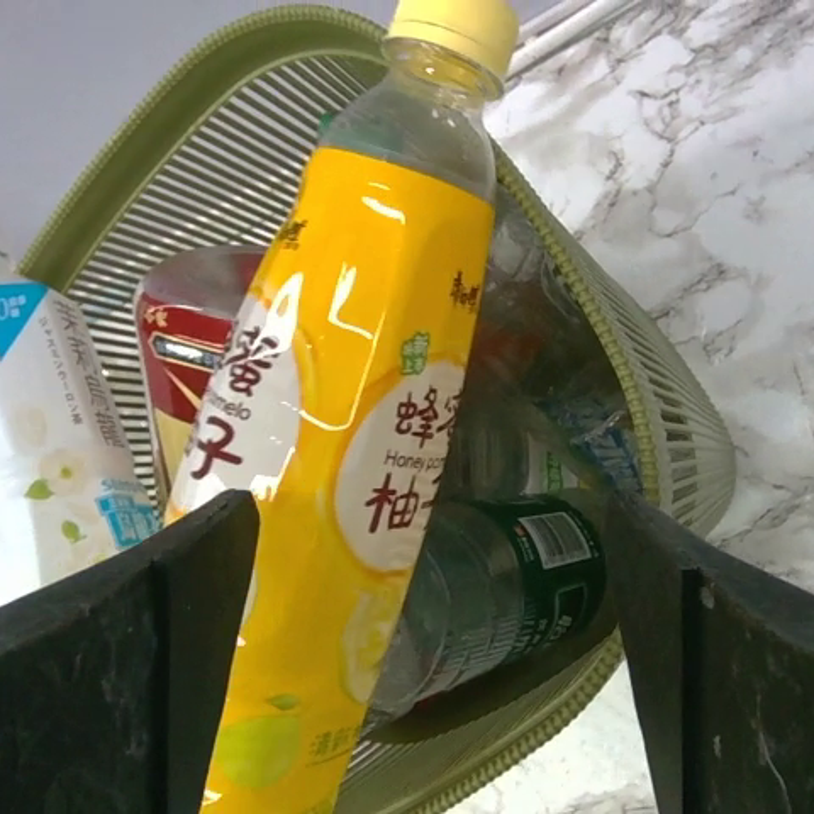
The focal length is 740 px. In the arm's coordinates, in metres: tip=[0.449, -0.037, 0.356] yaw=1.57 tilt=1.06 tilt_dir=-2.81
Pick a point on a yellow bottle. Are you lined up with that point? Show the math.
Yellow bottle: pixel (331, 397)
Where the gripper would land if lowered vertically: (720, 486)
Gap right in the image: about -0.024 m
Gap up in the image: about 0.023 m
Image right, in the arm's axes = (cos(yaw), sin(yaw)) = (cos(1.57), sin(1.57)) = (0.001, 1.000)
Image up, in the arm's axes = (-sin(yaw), cos(yaw)) = (-1.000, 0.001)
Move = gap right * image right + gap up * image up = -0.024 * (0.001, 1.000) + 0.023 * (-1.000, 0.001) = (-0.023, -0.024) m
New position = tip + move = (0.449, -0.037) + (-0.023, -0.024) = (0.426, -0.061) m
Length of the move = sqrt((-0.023)^2 + (-0.024)^2) = 0.033 m
Lined up (within 0.02 m)? 0.033 >= 0.02, so no
